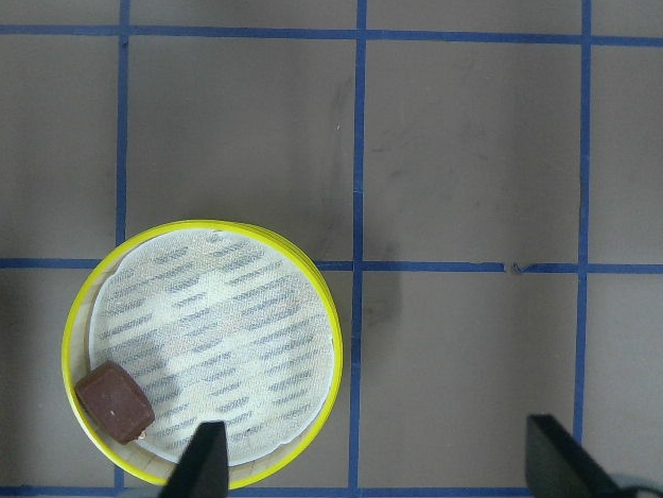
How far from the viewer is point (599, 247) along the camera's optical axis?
0.514 metres

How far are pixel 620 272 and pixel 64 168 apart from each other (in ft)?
1.940

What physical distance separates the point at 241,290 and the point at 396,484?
0.277 meters

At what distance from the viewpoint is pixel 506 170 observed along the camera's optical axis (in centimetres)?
51.1

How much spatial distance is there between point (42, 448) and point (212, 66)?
1.428 ft

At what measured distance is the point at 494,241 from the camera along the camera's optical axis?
0.513 metres

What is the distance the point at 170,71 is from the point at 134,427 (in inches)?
13.53

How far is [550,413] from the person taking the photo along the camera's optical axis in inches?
20.45

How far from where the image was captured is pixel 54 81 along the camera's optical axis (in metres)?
0.504

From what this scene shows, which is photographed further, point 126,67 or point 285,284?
point 126,67

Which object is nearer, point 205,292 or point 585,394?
point 205,292

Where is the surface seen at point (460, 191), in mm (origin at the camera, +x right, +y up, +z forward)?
(136, 60, 512)

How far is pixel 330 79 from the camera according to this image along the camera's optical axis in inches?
19.95

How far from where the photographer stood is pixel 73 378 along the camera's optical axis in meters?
0.401

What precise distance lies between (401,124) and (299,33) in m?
0.141

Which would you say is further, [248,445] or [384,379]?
[384,379]

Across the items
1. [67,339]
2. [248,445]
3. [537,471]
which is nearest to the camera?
[537,471]

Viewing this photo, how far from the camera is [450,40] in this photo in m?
0.507

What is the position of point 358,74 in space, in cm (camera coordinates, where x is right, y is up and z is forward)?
(2.8, 18.1, 50.7)

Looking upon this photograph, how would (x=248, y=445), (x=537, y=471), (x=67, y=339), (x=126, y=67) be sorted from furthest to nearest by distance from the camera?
(x=126, y=67)
(x=248, y=445)
(x=67, y=339)
(x=537, y=471)

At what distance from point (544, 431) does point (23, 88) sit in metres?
0.568

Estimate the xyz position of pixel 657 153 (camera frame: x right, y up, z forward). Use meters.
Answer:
(0.346, 0.102, 0.512)

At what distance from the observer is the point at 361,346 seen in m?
0.516
